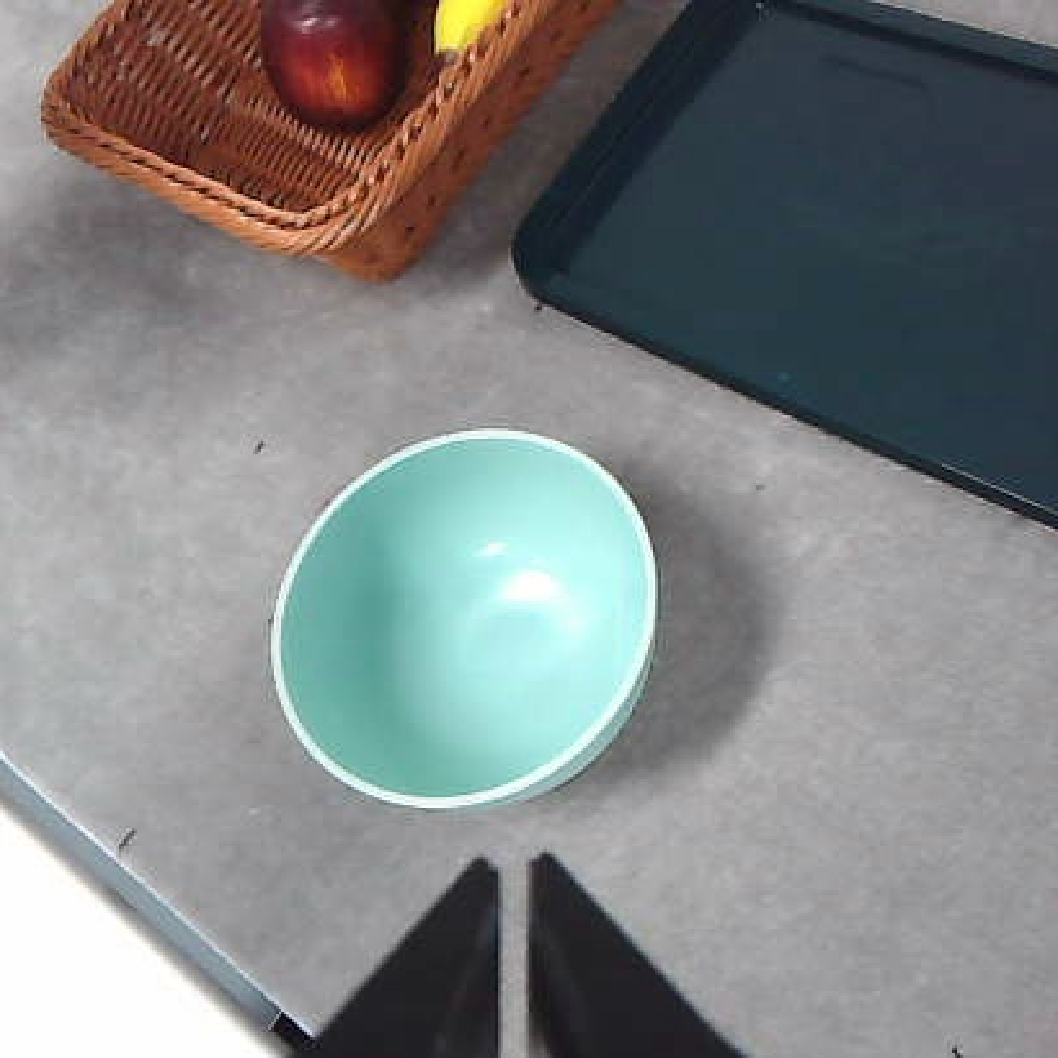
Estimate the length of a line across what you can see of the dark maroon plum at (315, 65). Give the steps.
Physical size ≈ 5.7 cm
Edges: (264, 65), (403, 65)
Size in pixels = 403 - 264 = 139 px
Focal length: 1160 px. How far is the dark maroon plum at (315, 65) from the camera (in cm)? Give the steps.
Depth = focal length * physical size / size in pixels = 1160 * 5.7 / 139 = 47.6 cm
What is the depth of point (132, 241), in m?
0.530
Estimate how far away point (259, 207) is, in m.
0.420
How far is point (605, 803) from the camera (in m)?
0.363
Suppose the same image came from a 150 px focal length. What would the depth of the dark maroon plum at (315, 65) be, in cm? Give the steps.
Depth = focal length * physical size / size in pixels = 150 * 5.7 / 139 = 6.2 cm
